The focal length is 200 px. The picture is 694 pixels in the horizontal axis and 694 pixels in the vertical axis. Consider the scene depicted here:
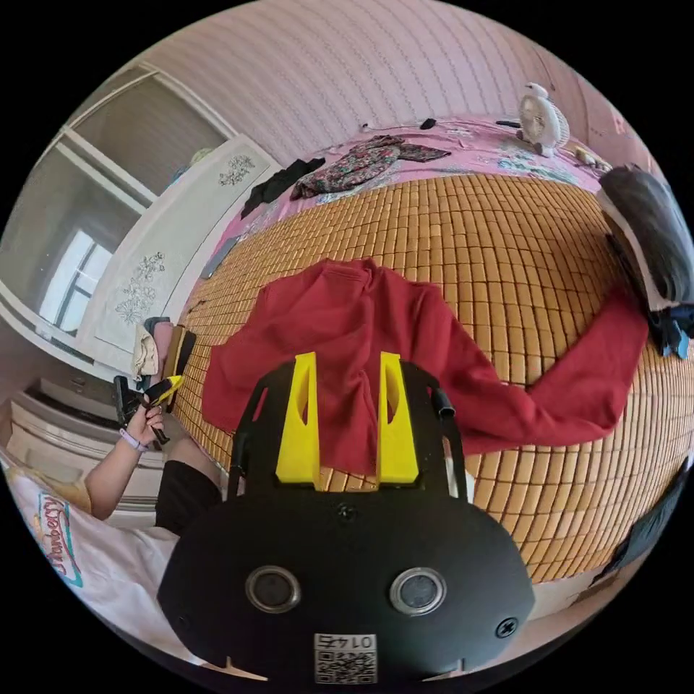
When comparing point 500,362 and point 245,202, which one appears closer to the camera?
point 500,362

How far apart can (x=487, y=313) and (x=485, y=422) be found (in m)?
0.17

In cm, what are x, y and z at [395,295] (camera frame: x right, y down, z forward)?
(8.2, -9.7, 31.9)

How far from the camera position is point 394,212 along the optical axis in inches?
17.05

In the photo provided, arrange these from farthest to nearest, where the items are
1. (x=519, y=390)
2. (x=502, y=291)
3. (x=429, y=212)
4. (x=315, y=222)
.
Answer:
(x=315, y=222) > (x=429, y=212) > (x=502, y=291) > (x=519, y=390)

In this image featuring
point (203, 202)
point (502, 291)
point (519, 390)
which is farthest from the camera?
point (203, 202)

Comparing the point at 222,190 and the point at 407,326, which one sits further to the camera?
the point at 222,190

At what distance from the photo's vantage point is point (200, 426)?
1.587 feet

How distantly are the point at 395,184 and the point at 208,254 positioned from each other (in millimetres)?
1197

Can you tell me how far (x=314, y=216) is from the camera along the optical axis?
0.62m

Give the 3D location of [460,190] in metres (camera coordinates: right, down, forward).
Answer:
(0.299, -0.425, 0.370)

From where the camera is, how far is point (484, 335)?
0.25 meters

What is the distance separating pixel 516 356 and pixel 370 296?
25.7 centimetres

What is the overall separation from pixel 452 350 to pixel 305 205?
81.5 centimetres

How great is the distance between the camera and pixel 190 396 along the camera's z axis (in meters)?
0.57

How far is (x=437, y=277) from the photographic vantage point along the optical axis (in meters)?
0.32

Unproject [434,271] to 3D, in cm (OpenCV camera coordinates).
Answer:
(16.3, -15.1, 33.1)

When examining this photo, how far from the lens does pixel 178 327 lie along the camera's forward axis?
0.63 metres

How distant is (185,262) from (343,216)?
3.485ft

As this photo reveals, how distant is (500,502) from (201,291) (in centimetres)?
132.5

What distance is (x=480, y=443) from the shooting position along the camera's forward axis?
199 mm

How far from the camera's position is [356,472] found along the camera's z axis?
0.849 ft

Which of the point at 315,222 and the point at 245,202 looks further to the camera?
the point at 245,202
